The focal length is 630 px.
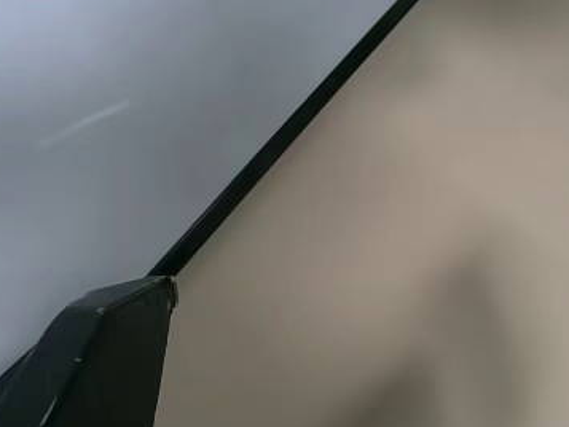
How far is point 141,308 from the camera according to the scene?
0.09 m

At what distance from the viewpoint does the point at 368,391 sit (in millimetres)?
140

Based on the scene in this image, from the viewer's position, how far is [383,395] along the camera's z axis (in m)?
0.14

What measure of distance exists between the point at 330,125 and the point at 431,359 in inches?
2.79

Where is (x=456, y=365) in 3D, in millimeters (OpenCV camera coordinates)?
(41, 36, 143)

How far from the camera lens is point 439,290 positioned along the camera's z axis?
154 mm

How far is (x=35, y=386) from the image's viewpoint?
0.07 meters

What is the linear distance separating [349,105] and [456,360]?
7.8 cm

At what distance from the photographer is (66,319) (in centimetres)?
7.6

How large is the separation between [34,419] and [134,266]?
0.274ft

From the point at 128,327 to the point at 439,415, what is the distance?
8.4 cm

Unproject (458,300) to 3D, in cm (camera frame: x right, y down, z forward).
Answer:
(4.3, 2.2, 15.2)

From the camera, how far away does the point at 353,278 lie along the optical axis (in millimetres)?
154

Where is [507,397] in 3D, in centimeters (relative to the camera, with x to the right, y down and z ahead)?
(5.1, 4.2, 13.8)

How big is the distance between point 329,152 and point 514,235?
0.06m

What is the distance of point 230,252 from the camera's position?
0.15 metres

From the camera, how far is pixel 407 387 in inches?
5.54

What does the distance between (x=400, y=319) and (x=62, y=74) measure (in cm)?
9.5
